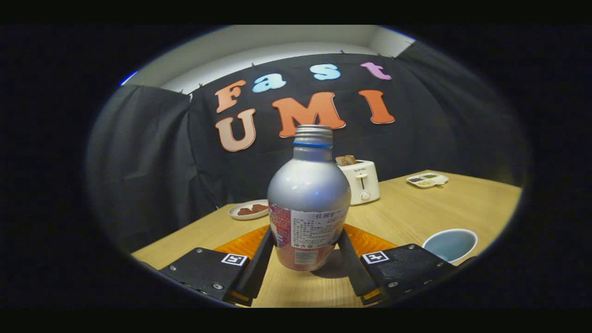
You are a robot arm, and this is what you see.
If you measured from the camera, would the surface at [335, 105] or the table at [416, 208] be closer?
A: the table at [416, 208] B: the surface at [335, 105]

A: the table at [416, 208]

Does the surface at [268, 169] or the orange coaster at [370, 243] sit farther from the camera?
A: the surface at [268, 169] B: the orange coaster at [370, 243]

A: the surface at [268, 169]

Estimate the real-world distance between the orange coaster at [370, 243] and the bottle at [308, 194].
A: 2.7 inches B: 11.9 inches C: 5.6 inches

A: 2.7 inches

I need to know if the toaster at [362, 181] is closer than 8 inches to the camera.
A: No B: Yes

A: No

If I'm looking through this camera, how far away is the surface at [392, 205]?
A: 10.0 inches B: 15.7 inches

B: 15.7 inches

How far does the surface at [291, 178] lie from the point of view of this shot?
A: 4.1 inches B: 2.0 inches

A: 4.1 inches

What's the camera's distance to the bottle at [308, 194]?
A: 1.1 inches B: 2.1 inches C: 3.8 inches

C: 3.8 inches

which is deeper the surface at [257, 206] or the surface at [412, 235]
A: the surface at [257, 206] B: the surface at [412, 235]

A: the surface at [257, 206]

